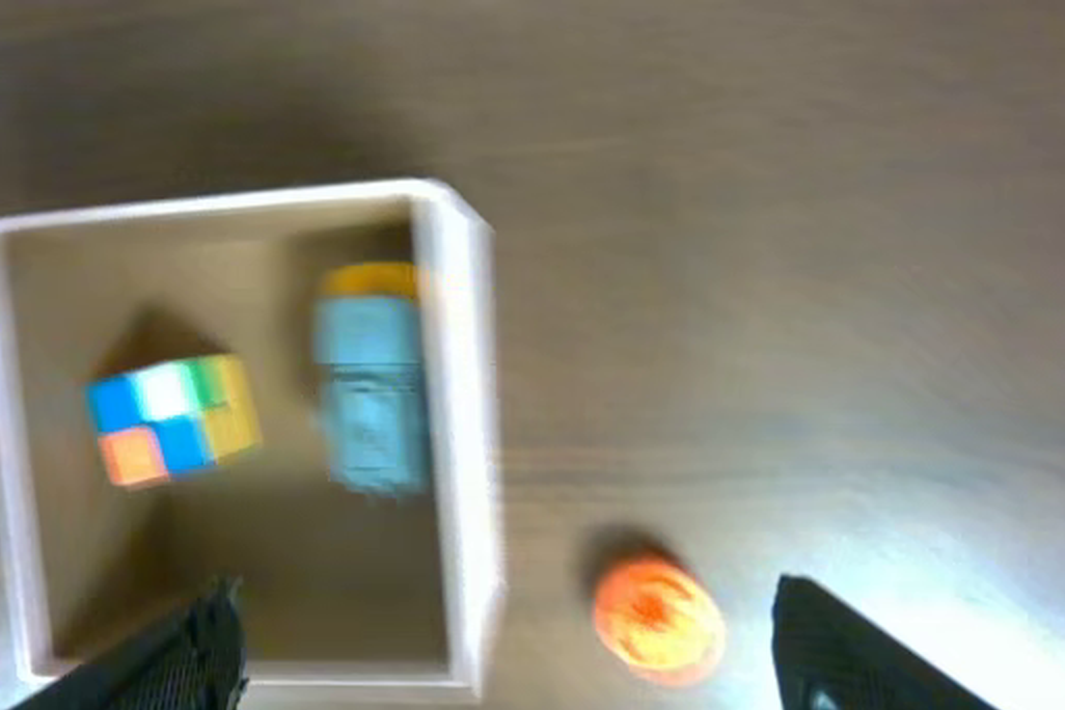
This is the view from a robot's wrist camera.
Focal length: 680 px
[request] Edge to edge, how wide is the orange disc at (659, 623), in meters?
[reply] I'd say 0.049 m.
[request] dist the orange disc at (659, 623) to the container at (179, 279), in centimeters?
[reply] They're about 29.8 cm apart.
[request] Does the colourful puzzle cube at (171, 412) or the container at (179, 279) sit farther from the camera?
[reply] The container lies farther out.
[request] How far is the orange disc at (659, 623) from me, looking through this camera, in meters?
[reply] Maybe 0.315 m.
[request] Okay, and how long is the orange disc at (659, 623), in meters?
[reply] My estimate is 0.073 m.
